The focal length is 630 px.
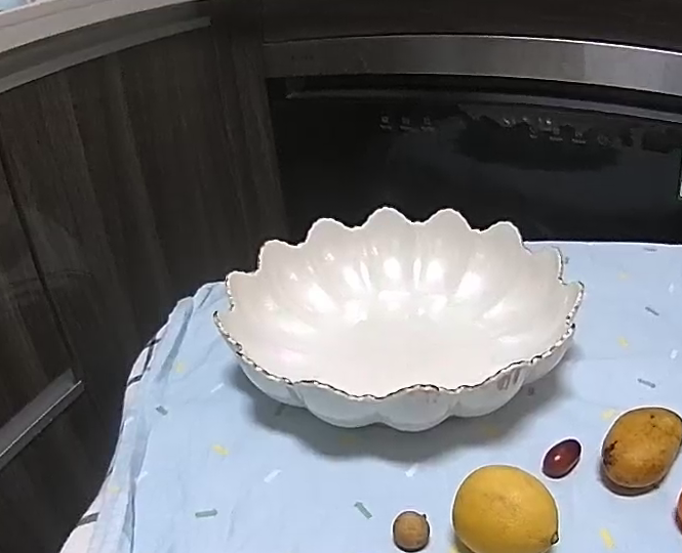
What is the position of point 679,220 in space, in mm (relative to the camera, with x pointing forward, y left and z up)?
(671, -397, 81)

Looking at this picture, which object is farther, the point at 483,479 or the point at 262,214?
the point at 262,214

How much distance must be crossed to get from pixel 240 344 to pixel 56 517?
1.212 ft

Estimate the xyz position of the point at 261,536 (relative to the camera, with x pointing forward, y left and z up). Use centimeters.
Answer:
(36.0, 5.0, -15.7)

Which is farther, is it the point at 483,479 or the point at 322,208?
the point at 322,208

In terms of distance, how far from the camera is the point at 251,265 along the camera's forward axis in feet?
3.09

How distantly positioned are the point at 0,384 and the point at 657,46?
77.0cm

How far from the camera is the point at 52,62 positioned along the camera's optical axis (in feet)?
1.88

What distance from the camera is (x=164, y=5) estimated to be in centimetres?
67.8

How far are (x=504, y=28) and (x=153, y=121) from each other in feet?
1.37

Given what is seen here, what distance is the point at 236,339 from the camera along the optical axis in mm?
466

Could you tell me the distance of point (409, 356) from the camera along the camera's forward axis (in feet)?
1.66

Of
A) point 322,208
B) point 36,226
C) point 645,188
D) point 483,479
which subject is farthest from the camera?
point 322,208

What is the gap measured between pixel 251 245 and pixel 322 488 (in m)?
0.59

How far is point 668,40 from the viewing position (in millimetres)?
586

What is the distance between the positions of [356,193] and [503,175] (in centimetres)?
20.8

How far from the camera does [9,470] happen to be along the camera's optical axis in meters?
0.57

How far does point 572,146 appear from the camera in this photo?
69.8cm

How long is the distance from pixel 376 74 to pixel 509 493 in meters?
0.59

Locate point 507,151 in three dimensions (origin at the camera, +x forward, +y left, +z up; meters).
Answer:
(0.739, -0.198, 0.157)

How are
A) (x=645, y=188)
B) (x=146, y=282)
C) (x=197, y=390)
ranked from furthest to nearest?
(x=146, y=282)
(x=645, y=188)
(x=197, y=390)

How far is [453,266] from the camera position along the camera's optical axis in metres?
0.59

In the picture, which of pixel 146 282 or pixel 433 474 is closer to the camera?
pixel 433 474
